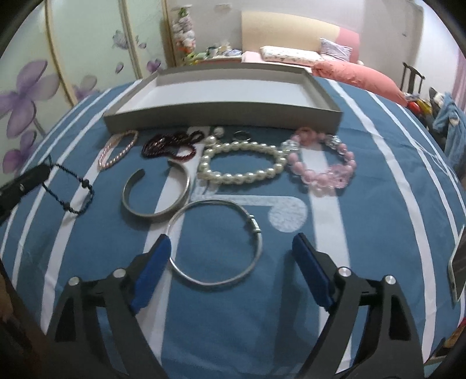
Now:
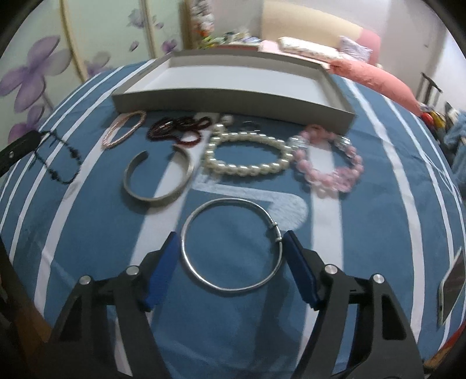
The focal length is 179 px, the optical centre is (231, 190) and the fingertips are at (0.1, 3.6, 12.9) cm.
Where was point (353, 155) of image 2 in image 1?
[345, 151]
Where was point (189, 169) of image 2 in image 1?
[186, 182]
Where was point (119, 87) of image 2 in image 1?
[110, 108]
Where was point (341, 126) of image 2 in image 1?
[330, 125]
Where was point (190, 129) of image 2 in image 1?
[183, 144]
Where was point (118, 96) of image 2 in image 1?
[110, 117]
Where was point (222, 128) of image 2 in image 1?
[214, 140]
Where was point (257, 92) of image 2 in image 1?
[245, 102]
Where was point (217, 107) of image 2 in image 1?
[207, 120]
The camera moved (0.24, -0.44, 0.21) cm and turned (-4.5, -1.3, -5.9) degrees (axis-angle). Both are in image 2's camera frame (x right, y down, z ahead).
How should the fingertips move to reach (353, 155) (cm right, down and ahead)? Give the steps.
Match in image 1: (345, 151)
Lens distortion: too large to triangulate
Depth: about 16.4 cm
Right of the camera: about 13.6 cm
Down from the camera: about -3.9 cm
Offset = (right, down, depth) - fingertips = (13.6, -3.9, 16.4) - (0.1, 3.6, 12.9) = (13.5, -7.5, 3.5) cm
Between the fingers? no
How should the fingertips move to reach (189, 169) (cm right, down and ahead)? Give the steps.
Match in image 1: (186, 182)
Lens distortion: small
Without the rotation = (186, 182) rotated by (4.5, 1.3, 5.9) degrees = (192, 164)
Disparity in y = 164 - 169 = -5 px, too small to triangulate
Depth: about 15.5 cm
Right of the camera: about -3.8 cm
Down from the camera: about -1.8 cm
Offset = (right, down, depth) - fingertips = (-3.8, -1.8, 15.5) - (0.1, 3.6, 12.9) = (-3.9, -5.4, 2.6) cm
Between the fingers? no
